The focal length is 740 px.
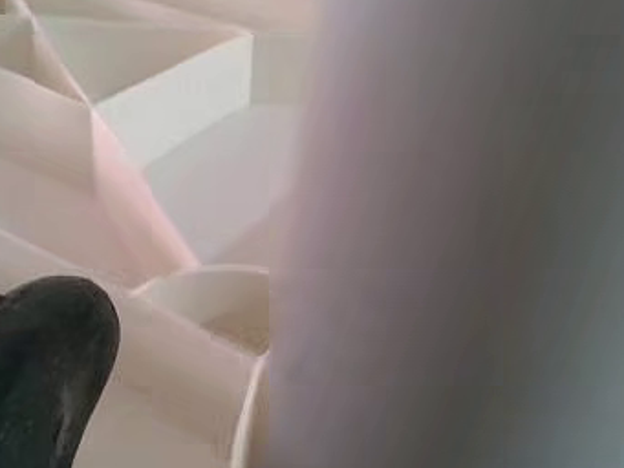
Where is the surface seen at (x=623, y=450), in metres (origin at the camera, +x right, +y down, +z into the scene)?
(0.025, 0.018, 0.061)

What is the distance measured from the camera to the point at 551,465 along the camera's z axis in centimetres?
6.0

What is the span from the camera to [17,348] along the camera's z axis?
0.073 m

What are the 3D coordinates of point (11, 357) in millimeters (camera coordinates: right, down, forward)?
(-30, 12, 72)

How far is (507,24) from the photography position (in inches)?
1.99

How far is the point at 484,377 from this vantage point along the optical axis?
5.7cm

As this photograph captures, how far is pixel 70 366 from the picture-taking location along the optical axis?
78mm

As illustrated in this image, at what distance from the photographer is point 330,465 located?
67 mm

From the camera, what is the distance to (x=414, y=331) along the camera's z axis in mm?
58

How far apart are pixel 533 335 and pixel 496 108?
0.017 meters

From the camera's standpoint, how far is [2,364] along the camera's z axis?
7.0 cm

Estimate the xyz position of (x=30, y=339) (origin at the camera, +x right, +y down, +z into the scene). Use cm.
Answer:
(-2.9, 1.1, 7.5)

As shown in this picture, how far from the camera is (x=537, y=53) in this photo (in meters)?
0.050

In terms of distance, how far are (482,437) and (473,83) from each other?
0.027 m
